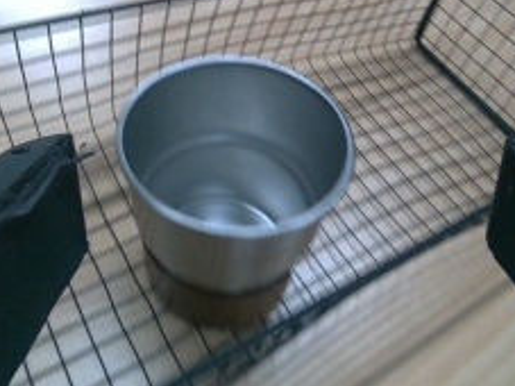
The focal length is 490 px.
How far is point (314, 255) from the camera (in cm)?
23.8
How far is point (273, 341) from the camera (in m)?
0.21
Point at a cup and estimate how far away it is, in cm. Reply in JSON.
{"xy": [234, 169], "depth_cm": 20.7}
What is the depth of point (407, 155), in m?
0.29
